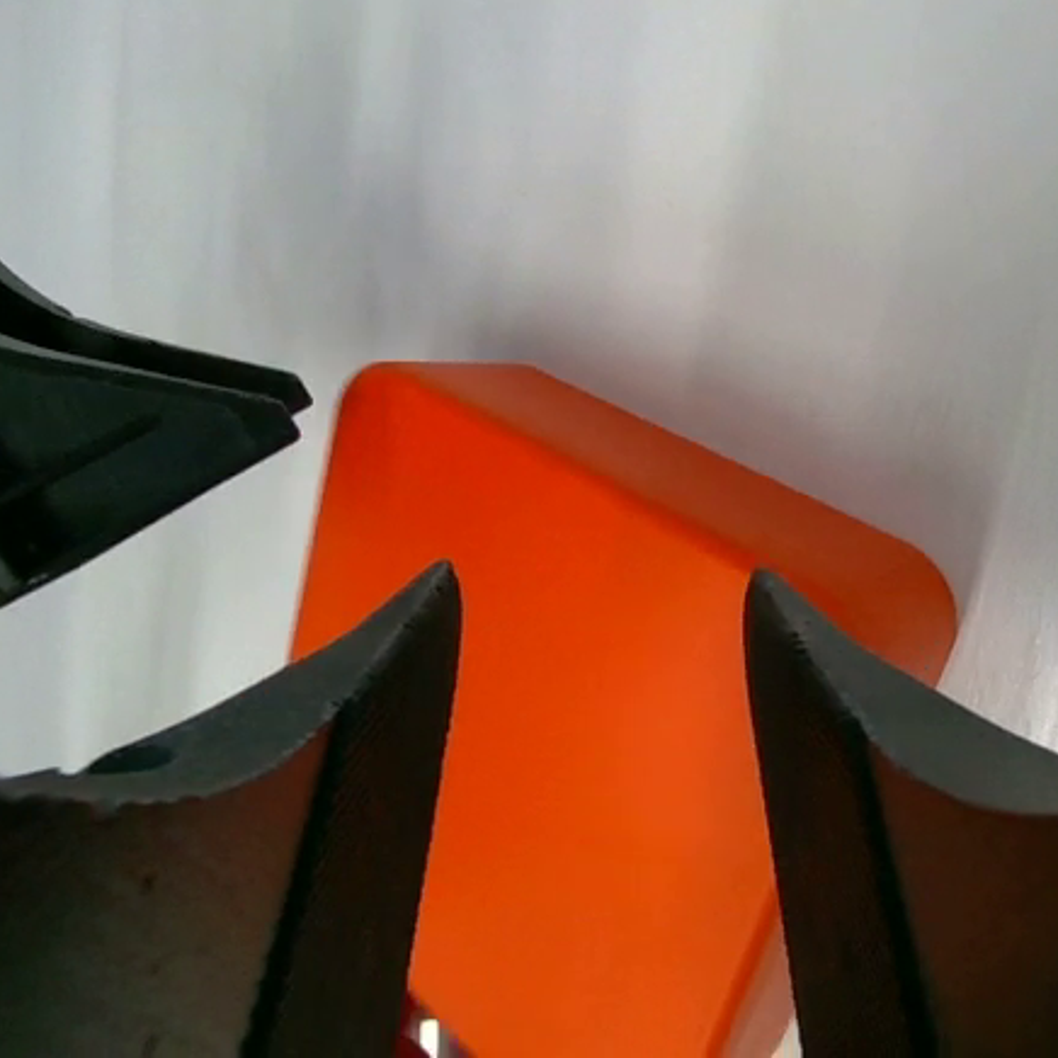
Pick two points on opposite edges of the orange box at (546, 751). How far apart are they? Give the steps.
Actual span ≈ 18.5 cm
Edge pixels: (432, 1010), (684, 440)
Span in the image = sqrt((684 - 432)^2 + (1010 - 440)^2) = 623 px
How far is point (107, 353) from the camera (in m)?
0.30
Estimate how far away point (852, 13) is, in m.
0.25
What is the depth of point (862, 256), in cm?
25.2
